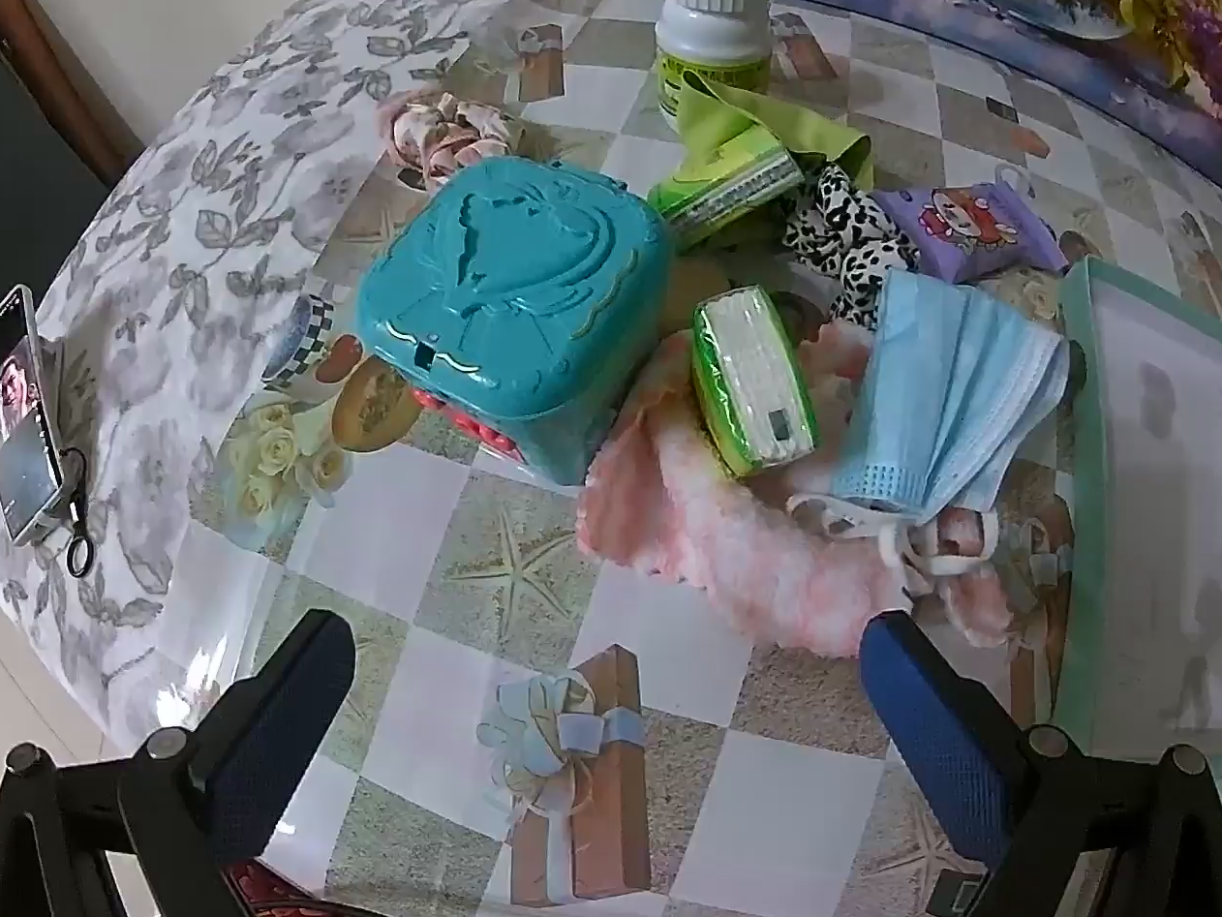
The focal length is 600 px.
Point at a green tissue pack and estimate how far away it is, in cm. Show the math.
Position in the image: (752, 383)
Edges: (720, 296), (776, 465)
Size in the image = sqrt((776 - 720)^2 + (465 - 296)^2) = 178 px
Real size ≈ 4.8 cm
Depth = focal length * real size / size in the image = 600 * 4.8 / 178 = 16.2 cm
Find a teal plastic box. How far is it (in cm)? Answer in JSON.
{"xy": [512, 302], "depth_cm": 15.5}
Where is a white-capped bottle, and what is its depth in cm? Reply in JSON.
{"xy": [714, 32], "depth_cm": 22.0}
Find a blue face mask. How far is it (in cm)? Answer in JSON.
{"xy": [946, 401], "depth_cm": 17.0}
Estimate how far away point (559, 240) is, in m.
0.159
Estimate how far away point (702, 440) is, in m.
0.194
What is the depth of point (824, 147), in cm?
23.1
